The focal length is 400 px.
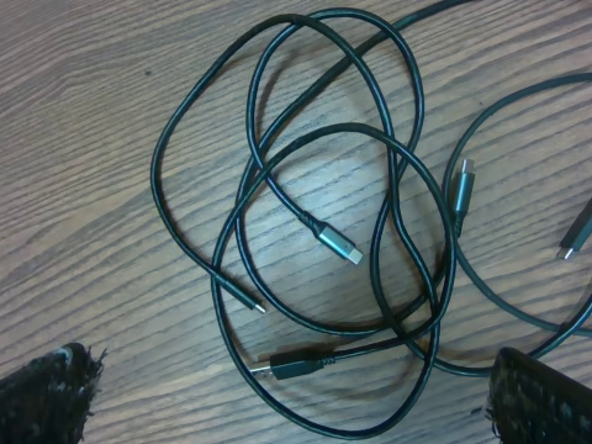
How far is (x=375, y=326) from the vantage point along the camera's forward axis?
230 mm

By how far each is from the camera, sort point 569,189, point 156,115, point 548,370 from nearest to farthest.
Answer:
1. point 548,370
2. point 569,189
3. point 156,115

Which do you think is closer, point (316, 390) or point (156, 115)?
point (316, 390)

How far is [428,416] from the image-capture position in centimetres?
22.7

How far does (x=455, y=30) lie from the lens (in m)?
0.235

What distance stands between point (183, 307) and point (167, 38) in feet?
0.564

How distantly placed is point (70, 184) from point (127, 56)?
9.2cm

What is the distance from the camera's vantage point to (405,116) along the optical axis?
236mm

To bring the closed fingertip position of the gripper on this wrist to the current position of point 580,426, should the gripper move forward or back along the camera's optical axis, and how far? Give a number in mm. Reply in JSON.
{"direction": "back", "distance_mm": 28}

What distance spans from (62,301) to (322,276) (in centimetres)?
16.9

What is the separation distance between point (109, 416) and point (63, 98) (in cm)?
20.8

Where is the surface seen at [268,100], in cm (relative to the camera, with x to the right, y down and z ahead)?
(-1.7, -7.5, 24.7)

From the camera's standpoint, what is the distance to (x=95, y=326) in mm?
254

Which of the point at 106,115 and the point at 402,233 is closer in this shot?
the point at 402,233

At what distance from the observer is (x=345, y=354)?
23.0 cm

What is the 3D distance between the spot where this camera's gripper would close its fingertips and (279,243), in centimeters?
14.9

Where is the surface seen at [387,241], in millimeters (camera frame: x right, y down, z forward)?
(54, 11, 234)

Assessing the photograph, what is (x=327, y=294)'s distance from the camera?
0.778ft

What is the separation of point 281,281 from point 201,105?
121mm

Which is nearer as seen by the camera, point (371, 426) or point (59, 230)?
point (371, 426)

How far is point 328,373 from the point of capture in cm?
23.5

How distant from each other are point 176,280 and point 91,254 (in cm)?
6.0

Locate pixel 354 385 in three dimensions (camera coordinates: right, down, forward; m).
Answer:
(0.034, 0.095, 0.233)

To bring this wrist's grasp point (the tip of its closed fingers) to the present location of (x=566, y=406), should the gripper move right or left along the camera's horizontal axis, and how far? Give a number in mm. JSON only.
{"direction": "right", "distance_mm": 48}

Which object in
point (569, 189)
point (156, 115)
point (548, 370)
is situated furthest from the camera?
point (156, 115)

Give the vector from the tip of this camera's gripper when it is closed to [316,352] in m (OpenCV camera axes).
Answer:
(0.011, 0.041, 0.138)

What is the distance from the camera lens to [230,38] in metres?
0.252
